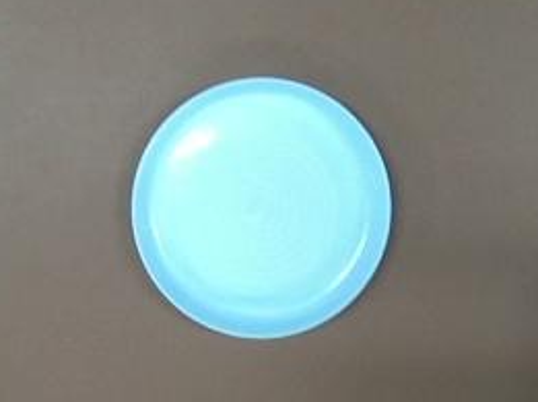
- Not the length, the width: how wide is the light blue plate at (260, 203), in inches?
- It's about 7.3in across.
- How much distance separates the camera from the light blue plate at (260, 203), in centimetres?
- Estimated at 58.3cm.
